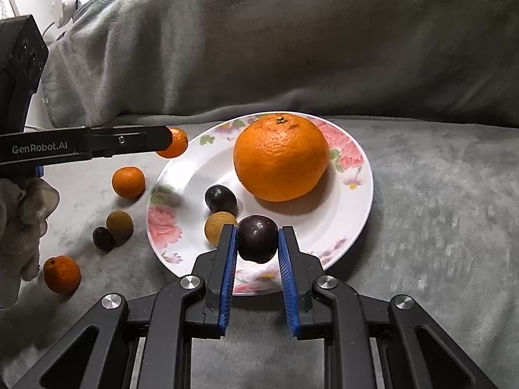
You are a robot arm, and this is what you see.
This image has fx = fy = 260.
Pushing the flowered plate at pixel <328, 218> to the dark plum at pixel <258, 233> moves it, in depth from the camera, closer
The way the flowered plate at pixel <328, 218> must go, vertically in the frame, to land at the large orange at pixel <281, 152> is up.
camera-frame move from the large orange at pixel <281, 152> to the dark plum at pixel <258, 233>: 1.6 centimetres to the left, 4.2 centimetres down and 5.0 centimetres back
